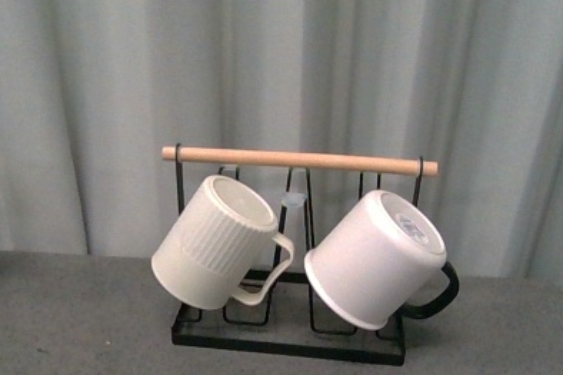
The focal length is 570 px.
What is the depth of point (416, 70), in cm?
57.3
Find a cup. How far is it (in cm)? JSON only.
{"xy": [225, 226], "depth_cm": 47.0}
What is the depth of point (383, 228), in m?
0.448
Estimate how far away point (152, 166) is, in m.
0.643
